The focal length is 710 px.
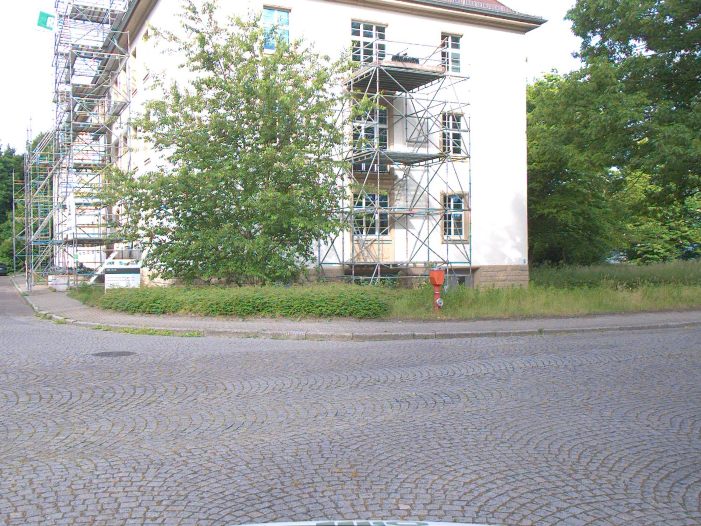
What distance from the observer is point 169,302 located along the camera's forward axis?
19.2 m

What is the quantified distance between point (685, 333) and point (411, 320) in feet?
19.5

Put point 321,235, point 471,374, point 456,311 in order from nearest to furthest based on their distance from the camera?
point 471,374 < point 456,311 < point 321,235

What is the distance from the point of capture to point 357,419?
22.0 feet

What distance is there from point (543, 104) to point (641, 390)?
17.5m

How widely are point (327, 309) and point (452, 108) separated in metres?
17.4

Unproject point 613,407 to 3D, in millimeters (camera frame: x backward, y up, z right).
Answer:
(-7214, -1389, 2653)

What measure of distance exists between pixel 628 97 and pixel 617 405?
15.8 metres

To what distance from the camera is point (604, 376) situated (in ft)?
29.7

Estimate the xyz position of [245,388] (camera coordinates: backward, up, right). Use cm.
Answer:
(-829, -140, -123)

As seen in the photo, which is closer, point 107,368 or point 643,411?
point 643,411

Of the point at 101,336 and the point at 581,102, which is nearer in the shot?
the point at 101,336

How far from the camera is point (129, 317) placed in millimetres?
19176

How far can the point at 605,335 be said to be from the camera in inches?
539

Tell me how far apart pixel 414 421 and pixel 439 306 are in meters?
11.4

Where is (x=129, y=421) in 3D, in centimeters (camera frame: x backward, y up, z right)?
(-675, -145, -212)

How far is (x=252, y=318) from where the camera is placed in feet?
57.8

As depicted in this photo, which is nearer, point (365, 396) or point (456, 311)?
point (365, 396)

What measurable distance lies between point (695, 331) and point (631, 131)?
9.77 m

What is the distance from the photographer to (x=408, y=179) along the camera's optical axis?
3091 centimetres

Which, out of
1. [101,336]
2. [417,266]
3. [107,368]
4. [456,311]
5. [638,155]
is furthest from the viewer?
[417,266]

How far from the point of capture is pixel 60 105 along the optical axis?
3686cm

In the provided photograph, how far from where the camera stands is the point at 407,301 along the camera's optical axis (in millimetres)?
18278
